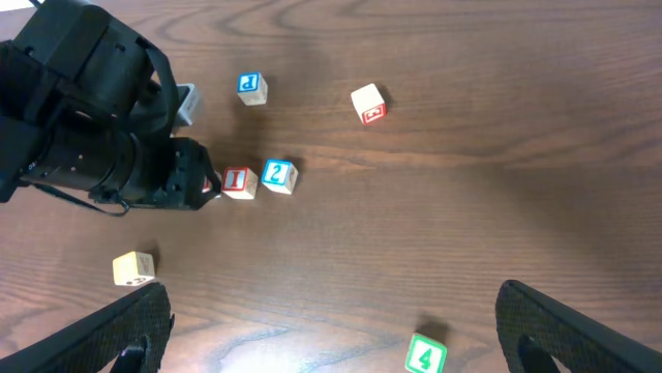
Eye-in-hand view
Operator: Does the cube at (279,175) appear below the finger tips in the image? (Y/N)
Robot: N.
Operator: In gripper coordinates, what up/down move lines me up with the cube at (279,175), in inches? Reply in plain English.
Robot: Move 3.1in down.
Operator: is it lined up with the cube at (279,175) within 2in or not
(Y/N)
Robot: N.
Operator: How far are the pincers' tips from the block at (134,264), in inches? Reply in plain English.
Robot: 14.4in in a straight line.
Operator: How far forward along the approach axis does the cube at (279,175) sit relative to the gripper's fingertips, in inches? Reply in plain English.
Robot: About 11.0in.
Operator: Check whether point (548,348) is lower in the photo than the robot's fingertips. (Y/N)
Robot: Y.
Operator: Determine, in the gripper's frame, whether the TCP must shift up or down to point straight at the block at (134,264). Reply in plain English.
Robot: Shift down.
